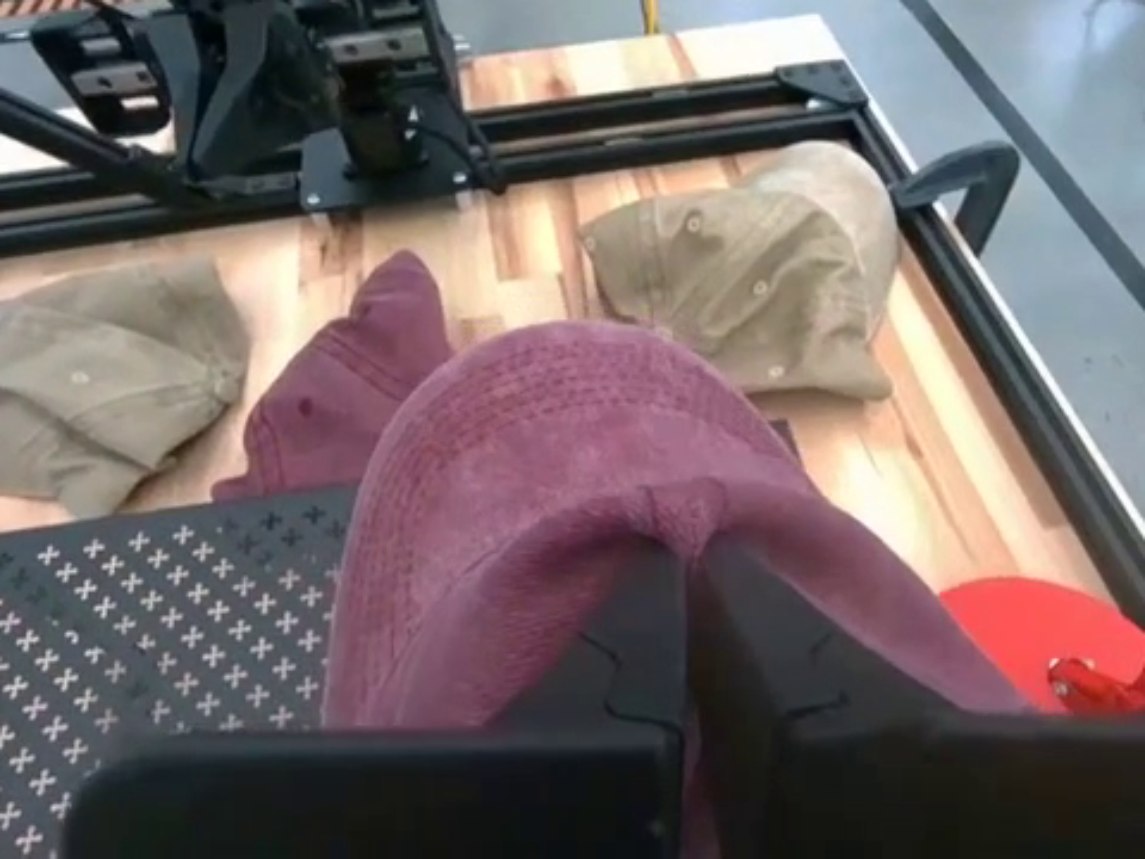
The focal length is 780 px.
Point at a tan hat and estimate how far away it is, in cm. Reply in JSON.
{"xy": [750, 266], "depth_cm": 46.6}
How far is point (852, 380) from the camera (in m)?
0.453
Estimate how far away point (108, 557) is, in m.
0.280
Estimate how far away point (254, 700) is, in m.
0.251
